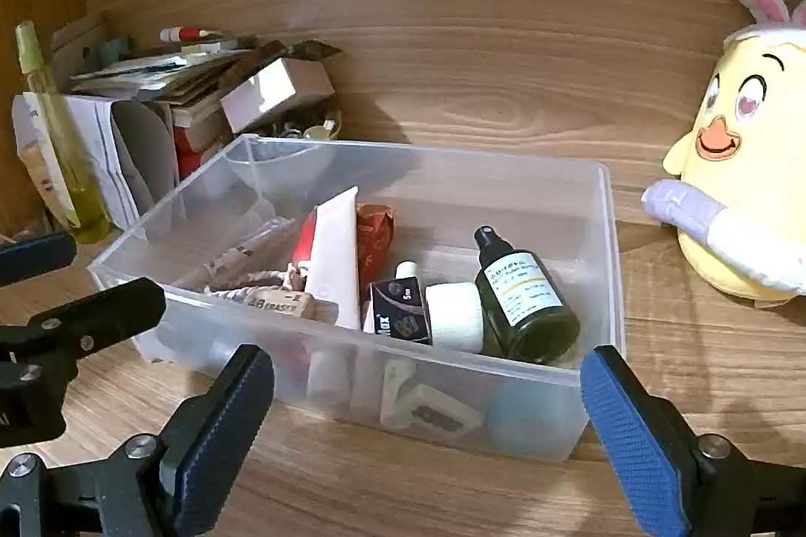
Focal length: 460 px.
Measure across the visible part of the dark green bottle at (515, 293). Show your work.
Actual size: about 3.8 cm
Edge pixels: (485, 313), (547, 274)
Apparent size = sqrt((547 - 485)^2 + (313 - 274)^2) = 73 px
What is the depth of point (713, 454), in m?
0.068
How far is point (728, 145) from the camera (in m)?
0.217
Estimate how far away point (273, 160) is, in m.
0.322
